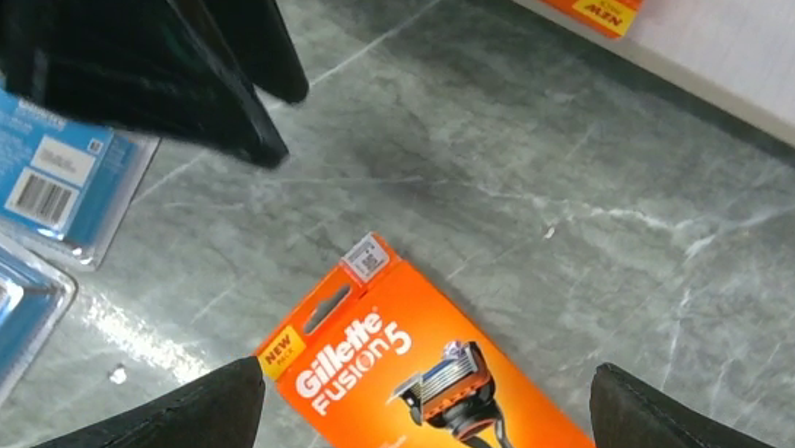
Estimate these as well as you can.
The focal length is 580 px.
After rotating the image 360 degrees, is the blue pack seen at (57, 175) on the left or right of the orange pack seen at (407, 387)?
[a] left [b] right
a

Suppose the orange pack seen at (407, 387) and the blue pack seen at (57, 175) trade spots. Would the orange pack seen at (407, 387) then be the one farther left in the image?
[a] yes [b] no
a

